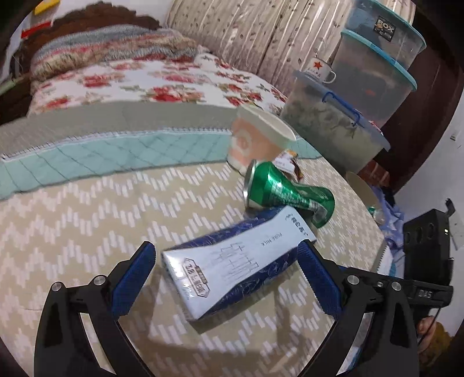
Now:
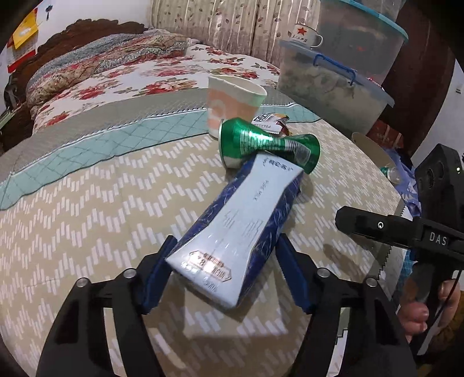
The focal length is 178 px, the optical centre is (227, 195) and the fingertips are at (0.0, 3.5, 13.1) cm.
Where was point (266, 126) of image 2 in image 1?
[280, 163]
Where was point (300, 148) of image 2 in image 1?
[320, 210]
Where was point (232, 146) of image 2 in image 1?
[261, 192]
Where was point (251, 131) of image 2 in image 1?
[283, 184]
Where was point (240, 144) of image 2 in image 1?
[270, 194]
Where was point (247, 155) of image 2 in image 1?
[273, 204]
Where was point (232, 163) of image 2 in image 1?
[256, 205]
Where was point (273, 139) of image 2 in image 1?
[301, 198]
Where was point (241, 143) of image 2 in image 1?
[272, 193]
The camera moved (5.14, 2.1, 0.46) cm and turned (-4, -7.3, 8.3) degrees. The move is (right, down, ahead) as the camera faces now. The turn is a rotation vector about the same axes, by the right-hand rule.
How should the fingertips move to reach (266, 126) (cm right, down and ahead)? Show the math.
Match in image 1: (280, 163)
Lens distortion: small
With the camera's turn undone = (280, 163) rotated by (4, 7.3, -8.3) degrees = (300, 139)
Shift in x = 300 - 266 = 34 px
Pixels from centre = 300 - 227 = 73 px
Depth = (focal length * move right - pixels from centre * move ahead) / shift = (178 * 5.14 - 73 * 0.46) / 34 = (914.92 - 33.58) / 34 = 881.34 / 34 = 25.9 cm
Right of the camera ≈ 6.1 cm
Down from the camera ≈ -10.7 cm
Offset = (right, down, depth) - fingertips = (6.1, -10.7, 25.9) - (0.0, 3.5, 13.1) = (6.1, -14.2, 12.8) cm
Between the fingers? no
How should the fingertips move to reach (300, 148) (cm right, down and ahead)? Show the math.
Match in image 1: (320, 210)
Lens distortion: too large to triangulate
Estimated depth ≈ 14.6 cm
Right of the camera ≈ 6.5 cm
Down from the camera ≈ -4.1 cm
Offset = (right, down, depth) - fingertips = (6.5, -4.1, 14.6) - (0.0, 3.5, 13.1) = (6.5, -7.6, 1.5) cm
Between the fingers? no
